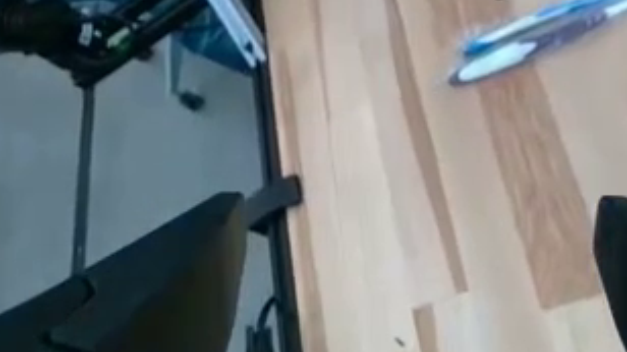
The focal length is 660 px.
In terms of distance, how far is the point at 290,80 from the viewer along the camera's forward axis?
596 mm

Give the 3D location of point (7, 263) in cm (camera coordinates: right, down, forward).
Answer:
(-106.9, 30.0, 243.1)

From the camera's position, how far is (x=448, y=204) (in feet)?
1.508

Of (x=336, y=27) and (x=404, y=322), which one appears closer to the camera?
(x=404, y=322)

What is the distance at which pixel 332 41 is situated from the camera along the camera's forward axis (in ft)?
1.887

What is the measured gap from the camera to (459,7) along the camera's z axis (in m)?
0.499

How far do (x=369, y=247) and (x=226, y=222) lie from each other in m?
0.403

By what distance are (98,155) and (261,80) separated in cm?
177.6

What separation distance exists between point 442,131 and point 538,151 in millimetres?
76

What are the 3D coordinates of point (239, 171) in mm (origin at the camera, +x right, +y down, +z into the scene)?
(-196, -15, 1806)

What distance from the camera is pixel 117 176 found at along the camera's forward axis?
2.163 meters

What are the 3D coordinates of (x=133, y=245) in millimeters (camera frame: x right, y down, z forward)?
(-23, 9, 86)

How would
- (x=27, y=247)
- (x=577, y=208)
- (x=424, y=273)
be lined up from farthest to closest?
(x=27, y=247)
(x=424, y=273)
(x=577, y=208)

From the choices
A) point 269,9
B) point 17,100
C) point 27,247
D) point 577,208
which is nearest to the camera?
point 577,208

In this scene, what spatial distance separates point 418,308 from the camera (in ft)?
1.490

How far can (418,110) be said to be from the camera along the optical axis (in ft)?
1.632

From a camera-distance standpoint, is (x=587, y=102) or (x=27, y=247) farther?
(x=27, y=247)

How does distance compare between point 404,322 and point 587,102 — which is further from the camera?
point 404,322

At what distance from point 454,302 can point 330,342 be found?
0.340 feet

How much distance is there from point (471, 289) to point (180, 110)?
171.5 centimetres

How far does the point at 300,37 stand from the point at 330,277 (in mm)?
227

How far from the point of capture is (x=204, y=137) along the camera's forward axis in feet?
6.358

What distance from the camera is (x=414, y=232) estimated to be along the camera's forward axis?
47.2 cm
